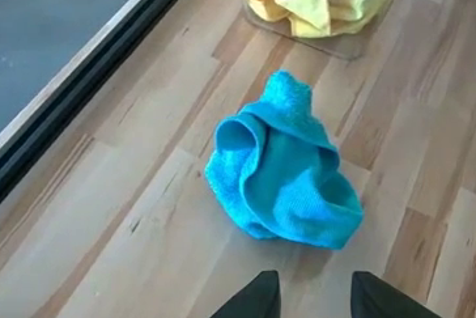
Query: I want a half-size crop that excludes the yellow towel at pixel (x=328, y=7). Which half do I discard, right or left?
Result: right
Query: Is a leftward sweep from the image centre the one that risks meeting the yellow towel at pixel (x=328, y=7)?
Result: no
